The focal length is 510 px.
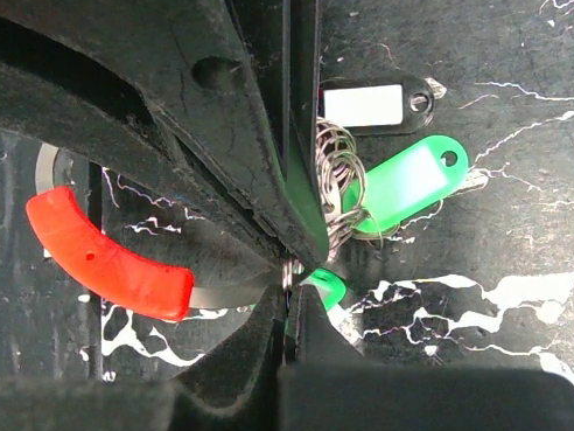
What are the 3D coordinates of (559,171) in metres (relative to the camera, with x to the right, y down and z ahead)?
(0.094, -0.015, 0.170)

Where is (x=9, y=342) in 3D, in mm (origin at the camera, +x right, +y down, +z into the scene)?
(-135, 62, 252)

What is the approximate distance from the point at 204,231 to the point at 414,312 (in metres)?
0.092

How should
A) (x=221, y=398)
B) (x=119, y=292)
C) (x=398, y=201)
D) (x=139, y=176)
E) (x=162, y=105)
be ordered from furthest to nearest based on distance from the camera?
(x=398, y=201)
(x=119, y=292)
(x=139, y=176)
(x=162, y=105)
(x=221, y=398)

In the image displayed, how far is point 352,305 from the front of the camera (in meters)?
0.192

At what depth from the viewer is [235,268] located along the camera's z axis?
0.209m

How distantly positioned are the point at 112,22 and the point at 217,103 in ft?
0.082

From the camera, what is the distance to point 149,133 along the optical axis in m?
0.098

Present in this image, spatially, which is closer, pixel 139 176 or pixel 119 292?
pixel 139 176

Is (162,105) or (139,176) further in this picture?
(139,176)

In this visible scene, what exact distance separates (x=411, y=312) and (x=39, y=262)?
0.177m

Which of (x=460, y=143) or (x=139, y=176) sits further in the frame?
(x=460, y=143)

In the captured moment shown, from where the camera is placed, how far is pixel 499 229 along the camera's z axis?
0.576 feet

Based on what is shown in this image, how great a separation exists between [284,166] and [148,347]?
0.139 m

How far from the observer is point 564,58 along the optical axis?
0.171 meters

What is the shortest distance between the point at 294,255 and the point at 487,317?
0.267ft

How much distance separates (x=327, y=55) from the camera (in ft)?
0.656

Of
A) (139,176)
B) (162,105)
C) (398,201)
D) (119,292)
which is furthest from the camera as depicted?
(398,201)

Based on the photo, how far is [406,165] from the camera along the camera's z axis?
18.2 cm

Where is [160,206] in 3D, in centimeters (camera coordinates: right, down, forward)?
(-5.4, -0.4, 22.3)

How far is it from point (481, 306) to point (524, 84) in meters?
0.080

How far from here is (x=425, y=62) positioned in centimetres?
18.7

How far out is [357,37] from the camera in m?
0.196
